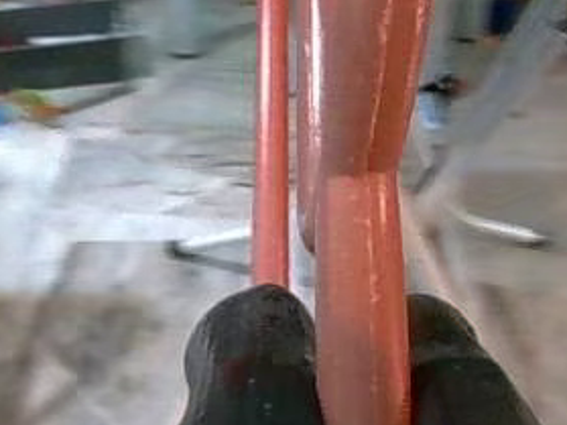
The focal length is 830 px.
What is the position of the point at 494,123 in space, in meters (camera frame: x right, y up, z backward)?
(0.197, 0.082, -0.787)

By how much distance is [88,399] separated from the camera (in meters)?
1.091

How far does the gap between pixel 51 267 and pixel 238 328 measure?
1291 mm

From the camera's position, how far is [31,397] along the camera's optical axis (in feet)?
3.580

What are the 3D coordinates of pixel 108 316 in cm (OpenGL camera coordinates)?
(-26.0, -15.5, -122.1)

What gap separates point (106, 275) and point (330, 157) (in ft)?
4.125

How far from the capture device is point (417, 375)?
71 millimetres

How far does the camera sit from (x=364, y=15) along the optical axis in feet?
0.252

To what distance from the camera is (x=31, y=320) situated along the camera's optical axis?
121.7 centimetres

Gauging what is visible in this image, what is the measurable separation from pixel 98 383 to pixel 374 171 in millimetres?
1096

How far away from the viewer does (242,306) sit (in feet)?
0.268

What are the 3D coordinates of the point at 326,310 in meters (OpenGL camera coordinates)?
(0.004, -0.009, -0.071)

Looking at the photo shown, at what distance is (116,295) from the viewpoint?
4.129ft

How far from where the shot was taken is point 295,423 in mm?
63

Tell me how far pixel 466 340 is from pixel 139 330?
3.785ft

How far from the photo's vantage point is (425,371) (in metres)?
0.071
